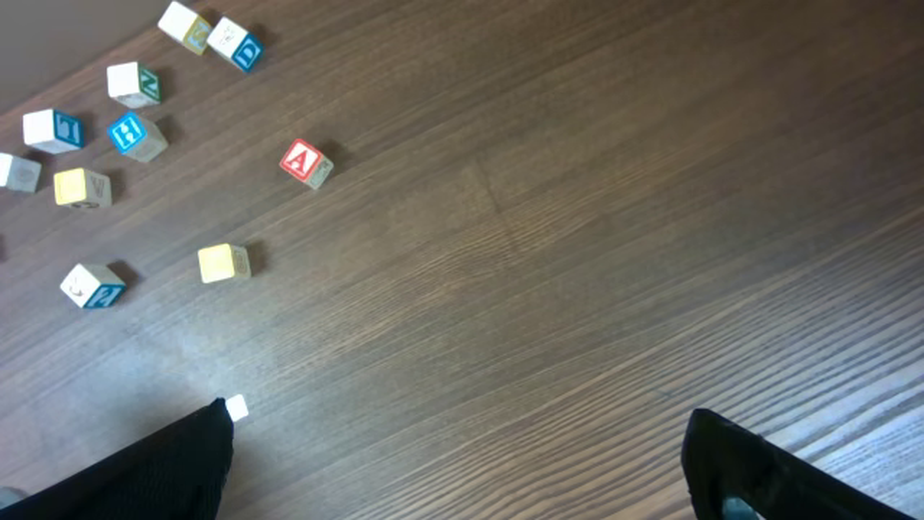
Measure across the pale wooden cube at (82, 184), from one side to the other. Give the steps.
Physical size ≈ 3.5 cm
Edge pixels: (82, 169), (82, 207)
Apparent size = 207 − 169 = 38 px
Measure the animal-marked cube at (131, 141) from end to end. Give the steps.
Physical size ≈ 4.0 cm
Edge pixels: (119, 151), (155, 125)
Apparent size = √((155 − 119)² + (151 − 125)²) = 44 px
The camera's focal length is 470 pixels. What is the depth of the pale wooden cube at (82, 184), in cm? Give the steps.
Distance from the camera = focal length × physical size ÷ apparent size = 470 × 3.5 ÷ 38 = 43.3 cm
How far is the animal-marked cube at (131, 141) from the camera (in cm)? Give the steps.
Distance from the camera = focal length × physical size ÷ apparent size = 470 × 4.0 ÷ 44 = 42.7 cm
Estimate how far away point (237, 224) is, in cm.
44.5
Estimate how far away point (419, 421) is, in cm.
41.2
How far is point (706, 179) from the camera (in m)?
0.414
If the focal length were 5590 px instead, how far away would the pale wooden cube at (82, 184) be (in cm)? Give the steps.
Distance from the camera = focal length × physical size ÷ apparent size = 5590 × 3.5 ÷ 38 = 514.9 cm
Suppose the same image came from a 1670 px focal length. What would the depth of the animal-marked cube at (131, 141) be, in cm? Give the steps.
Distance from the camera = focal length × physical size ÷ apparent size = 1670 × 4.0 ÷ 44 = 151.8 cm
